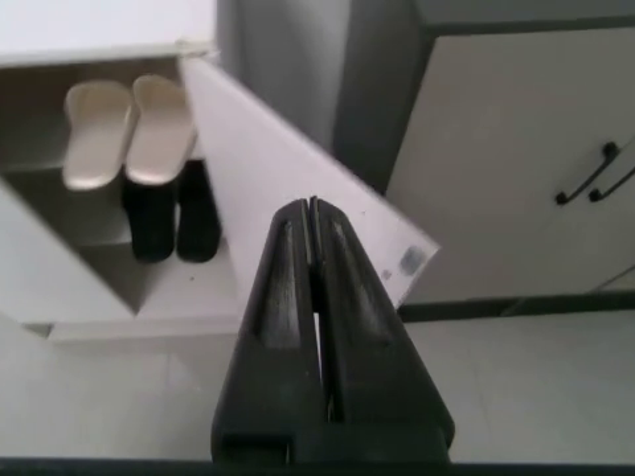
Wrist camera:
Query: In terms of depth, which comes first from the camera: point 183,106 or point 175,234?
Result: Point 183,106.
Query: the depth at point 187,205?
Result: 75.3 centimetres.
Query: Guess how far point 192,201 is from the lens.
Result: 75.1 centimetres.
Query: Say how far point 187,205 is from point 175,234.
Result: 6.5 centimetres.
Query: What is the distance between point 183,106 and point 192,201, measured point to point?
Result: 20.7 centimetres.
